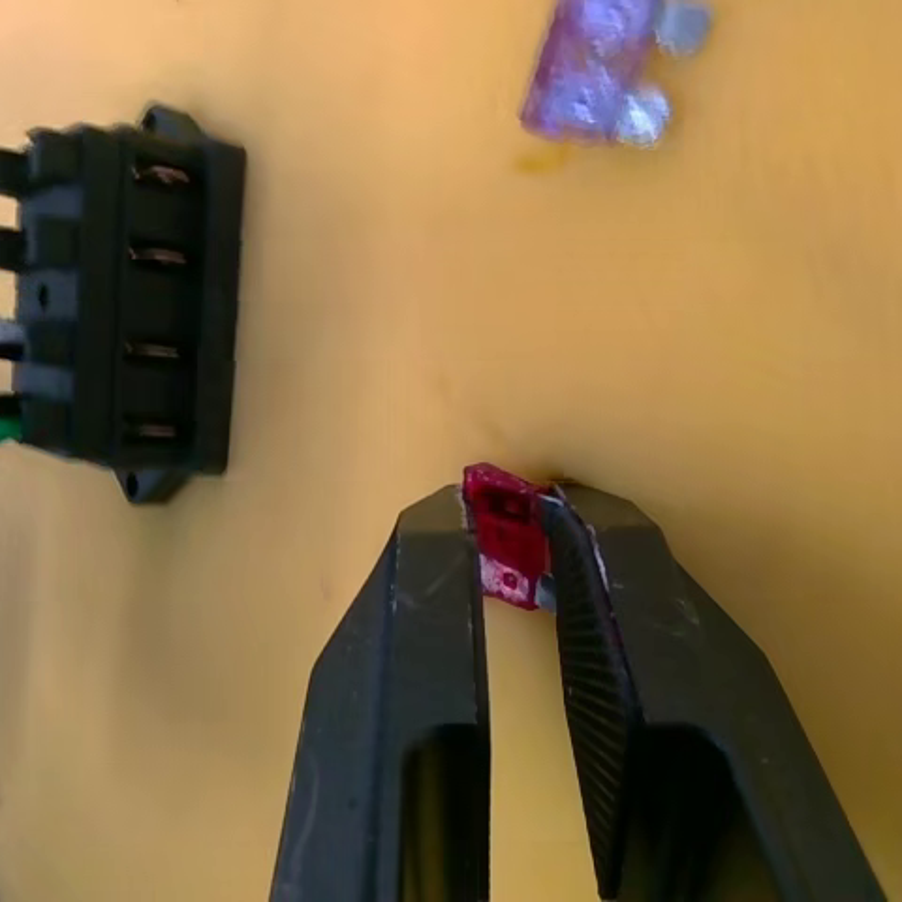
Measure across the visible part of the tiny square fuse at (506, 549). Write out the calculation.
Real size ≈ 1.8 cm
Edges: (503, 469), (508, 601)
Size in the image = √((508 - 503)² + (601 - 469)²) = 132 px
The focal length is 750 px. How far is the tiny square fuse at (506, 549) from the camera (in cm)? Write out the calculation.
Depth = focal length × real size / size in the image = 750 × 1.8 / 132 = 10.2 cm
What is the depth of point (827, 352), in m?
0.07
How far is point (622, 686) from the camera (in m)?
0.06
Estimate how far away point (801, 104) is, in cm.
7.3
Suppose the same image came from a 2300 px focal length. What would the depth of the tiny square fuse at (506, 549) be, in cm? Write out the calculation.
Depth = focal length × real size / size in the image = 2300 × 1.8 / 132 = 31.4 cm
